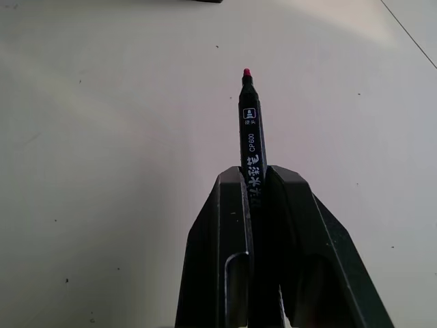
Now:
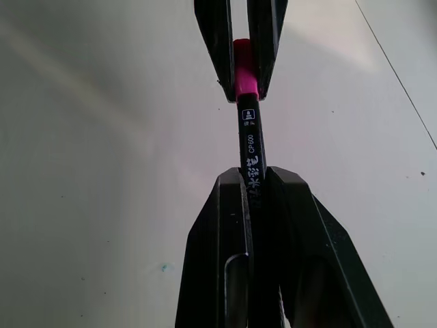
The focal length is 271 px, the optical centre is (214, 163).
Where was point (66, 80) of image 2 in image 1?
[50, 76]
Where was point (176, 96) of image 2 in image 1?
[179, 81]
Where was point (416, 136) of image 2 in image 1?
out of view
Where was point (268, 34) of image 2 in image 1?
moved
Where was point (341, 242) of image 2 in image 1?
on the gripper
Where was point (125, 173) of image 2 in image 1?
[134, 173]
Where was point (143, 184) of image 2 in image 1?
[157, 184]
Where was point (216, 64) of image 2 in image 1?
moved
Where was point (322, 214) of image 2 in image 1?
on the gripper
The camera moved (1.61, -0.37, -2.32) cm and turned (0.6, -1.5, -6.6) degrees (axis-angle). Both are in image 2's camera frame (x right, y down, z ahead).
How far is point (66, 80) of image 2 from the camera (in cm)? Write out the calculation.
In image 1: (50, 76)
Lens distortion: small
Without the rotation = (50, 76) rotated by (-0.6, 1.5, 6.6) degrees = (71, 63)
Shift in y = 63 - 80 = -17 px
Pixels from centre = 63 - 163 = -100 px
Depth = (focal length * move down - pixels from centre * move ahead) / shift = (271 * (-0.37) - (-100) * (-2.32)) / (-17) = (-100.27 - 232) / (-17) = -332.27 / (-17) = 19.5 cm
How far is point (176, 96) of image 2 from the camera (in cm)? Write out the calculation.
In image 1: (179, 81)
Lens distortion: small
Without the rotation = (179, 81) rotated by (-0.6, 1.5, 6.6) degrees = (196, 81)
Shift in x = 196 - 176 = 20 px
Pixels from centre = 196 - 214 = -18 px
Depth = (focal length * move right - pixels from centre * move ahead) / shift = (271 * 1.61 - (-18) * (-2.32)) / 20 = (436.31 - 41.76) / 20 = 394.55 / 20 = 19.7 cm
